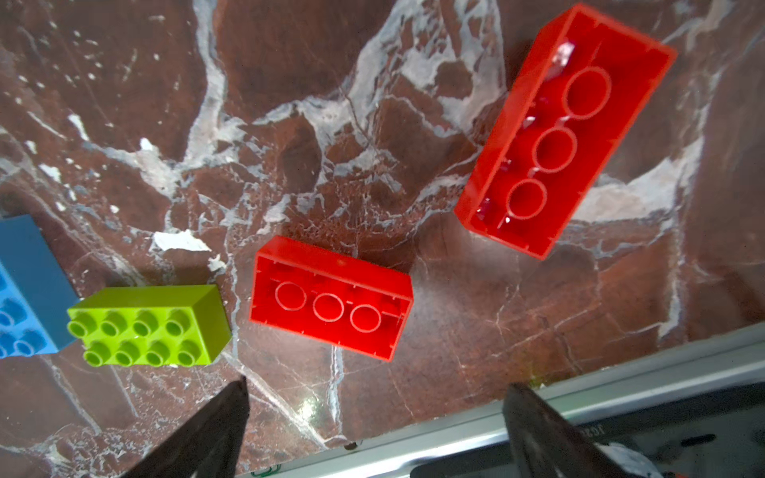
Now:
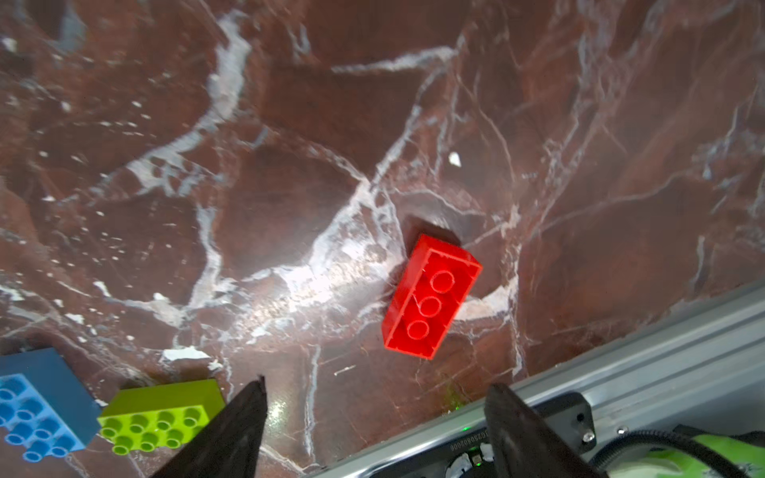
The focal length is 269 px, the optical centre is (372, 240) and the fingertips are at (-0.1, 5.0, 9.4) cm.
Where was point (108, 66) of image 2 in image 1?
out of view
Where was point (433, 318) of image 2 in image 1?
[557, 175]
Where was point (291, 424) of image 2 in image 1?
[312, 371]
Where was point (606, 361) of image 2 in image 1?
out of view
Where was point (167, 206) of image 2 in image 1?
out of view
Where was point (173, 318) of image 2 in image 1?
[165, 182]
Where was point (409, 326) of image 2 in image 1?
[510, 193]
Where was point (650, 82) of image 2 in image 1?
out of view
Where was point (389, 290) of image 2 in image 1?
[469, 154]
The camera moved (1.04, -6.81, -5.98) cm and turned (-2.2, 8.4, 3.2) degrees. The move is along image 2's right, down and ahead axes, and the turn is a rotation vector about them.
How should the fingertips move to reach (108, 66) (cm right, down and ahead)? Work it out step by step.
Match in image 1: out of view, so can't triangulate
Estimated depth ~ 11.6 cm
Right of the camera ~ -11.4 cm
Down from the camera ~ -7.1 cm
From the fingertips = (right, down, depth) - fingertips = (-11.4, -7.1, 11.6) - (-0.1, 5.0, 9.4) = (-11.3, -12.1, 2.2) cm
Between the fingers? no
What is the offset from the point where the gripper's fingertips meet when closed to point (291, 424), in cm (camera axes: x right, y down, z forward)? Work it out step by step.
Match in image 1: (312, 371)
Lens distortion: small, but non-square pixels can throw off triangulation
Estimated depth ~ 21.0 cm
Right of the camera ~ -6.3 cm
Down from the camera ~ 13.4 cm
From the fingertips = (right, down, depth) - fingertips = (-6.3, 13.4, 21.0) - (-0.1, 5.0, 9.4) = (-6.2, 8.4, 11.6) cm
Between the fingers? no
